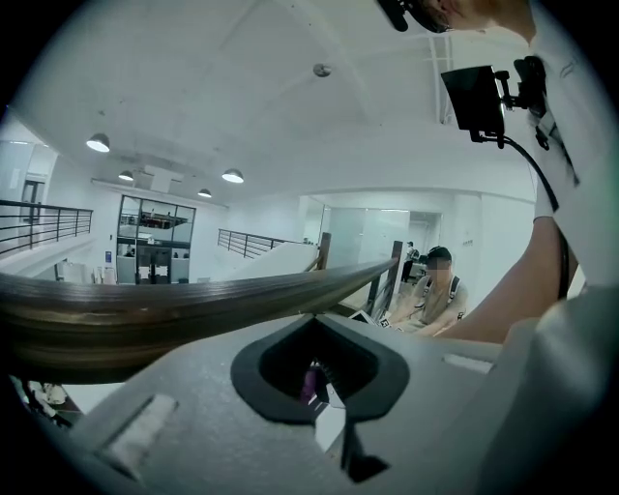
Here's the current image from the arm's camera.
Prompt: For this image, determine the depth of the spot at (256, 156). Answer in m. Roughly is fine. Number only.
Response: 3.87

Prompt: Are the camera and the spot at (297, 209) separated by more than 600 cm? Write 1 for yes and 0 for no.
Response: 0

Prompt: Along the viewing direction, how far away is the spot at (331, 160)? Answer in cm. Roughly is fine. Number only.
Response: 285

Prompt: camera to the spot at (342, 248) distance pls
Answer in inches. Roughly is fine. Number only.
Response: 184

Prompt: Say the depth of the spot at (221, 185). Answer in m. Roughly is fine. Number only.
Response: 5.53

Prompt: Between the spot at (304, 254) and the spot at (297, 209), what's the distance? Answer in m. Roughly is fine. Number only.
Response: 1.60

